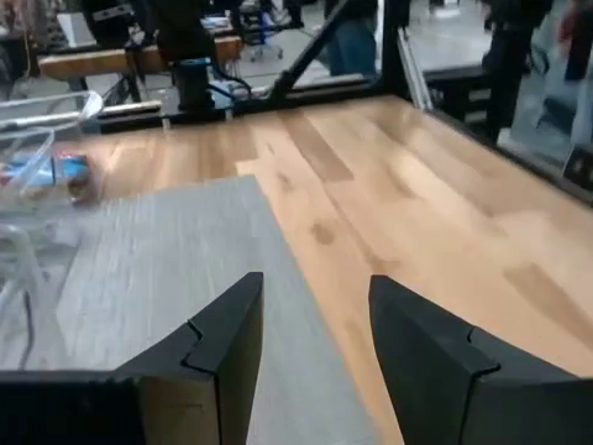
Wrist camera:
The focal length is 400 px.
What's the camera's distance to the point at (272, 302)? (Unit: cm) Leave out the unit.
29.3
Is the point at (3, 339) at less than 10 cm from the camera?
no
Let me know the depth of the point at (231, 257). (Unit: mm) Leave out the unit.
341
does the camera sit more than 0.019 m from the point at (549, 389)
yes
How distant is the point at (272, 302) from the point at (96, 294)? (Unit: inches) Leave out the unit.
5.5
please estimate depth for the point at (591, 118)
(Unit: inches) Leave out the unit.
51.9
